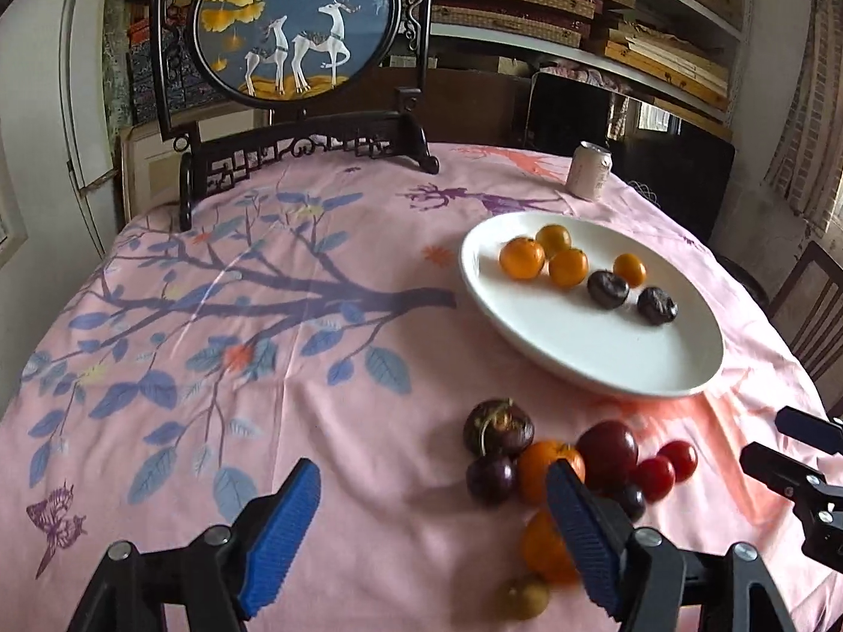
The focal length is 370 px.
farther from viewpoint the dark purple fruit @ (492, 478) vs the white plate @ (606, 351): the white plate
